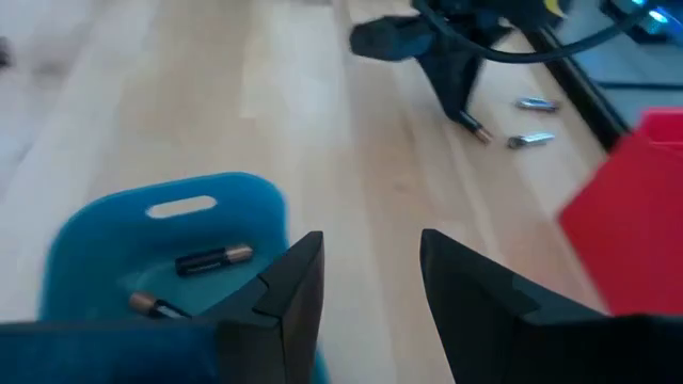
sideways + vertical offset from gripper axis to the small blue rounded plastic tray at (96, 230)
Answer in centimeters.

left by 13.0, down by 2.2

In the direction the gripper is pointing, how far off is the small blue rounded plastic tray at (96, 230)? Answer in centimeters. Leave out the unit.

5.5

